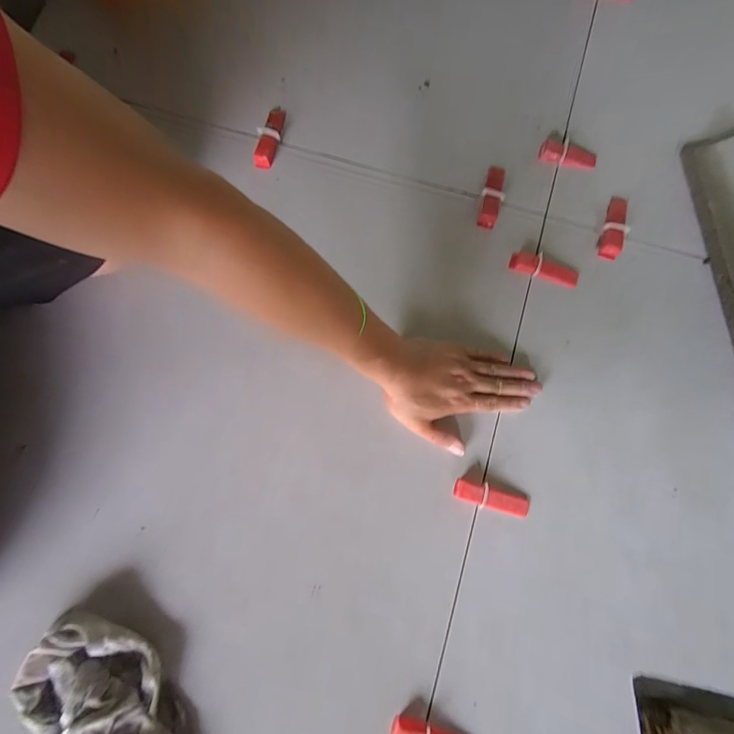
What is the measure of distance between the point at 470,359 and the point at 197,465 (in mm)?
347

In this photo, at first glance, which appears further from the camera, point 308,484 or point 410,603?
point 308,484

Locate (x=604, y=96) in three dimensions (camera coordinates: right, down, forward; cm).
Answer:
(96.7, -109.7, 159.2)

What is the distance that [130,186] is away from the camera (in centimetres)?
21.3

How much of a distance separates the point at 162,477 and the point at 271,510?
13.3 centimetres

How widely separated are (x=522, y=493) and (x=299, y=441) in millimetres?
268

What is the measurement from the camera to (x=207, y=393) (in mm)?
479

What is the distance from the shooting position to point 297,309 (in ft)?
1.044

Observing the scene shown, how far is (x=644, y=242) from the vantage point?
511 mm

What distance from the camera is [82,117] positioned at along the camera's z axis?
0.188 meters

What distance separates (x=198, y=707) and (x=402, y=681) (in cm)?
21.4

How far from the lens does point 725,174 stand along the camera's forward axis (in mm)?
490

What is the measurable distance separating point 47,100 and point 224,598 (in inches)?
17.78

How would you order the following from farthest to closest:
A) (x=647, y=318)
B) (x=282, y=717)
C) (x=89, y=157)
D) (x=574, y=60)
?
(x=574, y=60), (x=647, y=318), (x=282, y=717), (x=89, y=157)

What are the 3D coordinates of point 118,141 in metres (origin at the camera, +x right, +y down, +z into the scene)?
(-0.128, -0.116, 0.202)

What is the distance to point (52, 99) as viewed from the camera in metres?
0.181

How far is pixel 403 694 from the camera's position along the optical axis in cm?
41.5

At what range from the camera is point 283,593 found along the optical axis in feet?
1.425

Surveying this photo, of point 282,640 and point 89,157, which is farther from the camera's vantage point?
point 282,640

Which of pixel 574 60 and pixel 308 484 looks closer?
pixel 308 484

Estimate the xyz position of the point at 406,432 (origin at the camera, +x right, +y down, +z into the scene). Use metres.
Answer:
(0.049, 0.080, 0.479)

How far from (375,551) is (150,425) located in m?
0.304

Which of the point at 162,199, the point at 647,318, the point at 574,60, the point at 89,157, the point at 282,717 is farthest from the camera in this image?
the point at 574,60
